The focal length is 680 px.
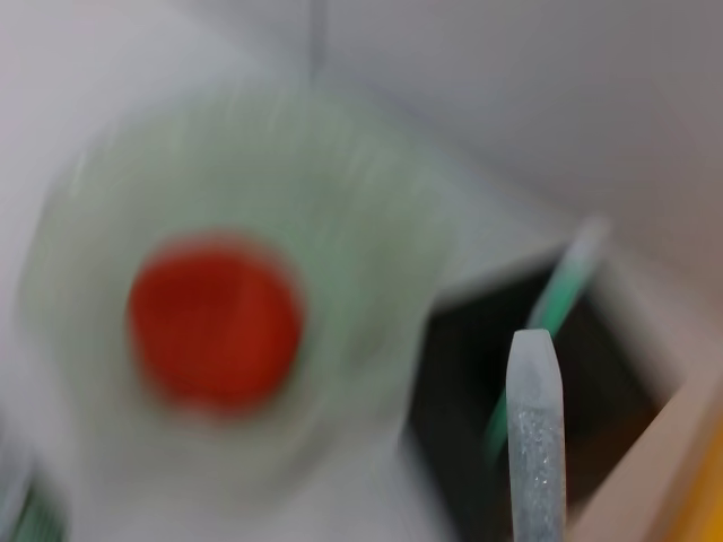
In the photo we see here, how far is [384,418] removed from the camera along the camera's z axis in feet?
1.299

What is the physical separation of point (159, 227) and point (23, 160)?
0.164m

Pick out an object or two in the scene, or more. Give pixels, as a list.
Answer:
- grey speckled stick (536, 440)

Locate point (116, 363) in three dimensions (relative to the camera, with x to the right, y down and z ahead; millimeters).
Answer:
(-139, 50, 379)

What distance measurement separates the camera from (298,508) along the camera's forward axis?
1.186 feet

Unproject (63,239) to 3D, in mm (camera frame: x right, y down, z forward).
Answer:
(-173, -19, 392)

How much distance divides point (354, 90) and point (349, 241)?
105 millimetres

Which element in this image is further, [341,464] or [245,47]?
[245,47]

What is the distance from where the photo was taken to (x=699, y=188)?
13.81 inches

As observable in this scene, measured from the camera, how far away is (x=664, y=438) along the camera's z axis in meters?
0.391

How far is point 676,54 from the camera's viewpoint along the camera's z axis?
1.046 ft

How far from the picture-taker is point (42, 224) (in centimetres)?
47.1

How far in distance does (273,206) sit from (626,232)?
8.52 inches

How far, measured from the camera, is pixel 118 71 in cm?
57.5

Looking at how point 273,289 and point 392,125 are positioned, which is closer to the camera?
point 273,289

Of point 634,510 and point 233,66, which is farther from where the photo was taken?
point 233,66

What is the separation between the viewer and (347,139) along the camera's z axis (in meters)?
0.500

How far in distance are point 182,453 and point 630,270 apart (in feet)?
0.933
